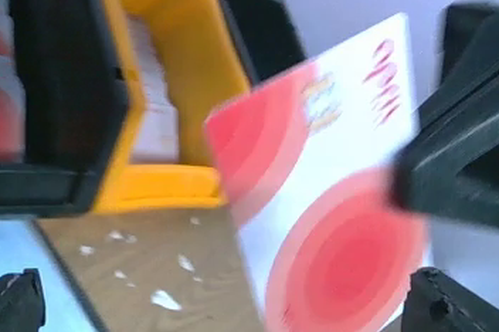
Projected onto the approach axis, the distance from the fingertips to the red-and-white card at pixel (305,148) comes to 3.3 cm.
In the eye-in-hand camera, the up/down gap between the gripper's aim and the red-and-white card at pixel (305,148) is 1.2 cm up.
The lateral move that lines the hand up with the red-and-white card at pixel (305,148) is 1.8 cm to the right.
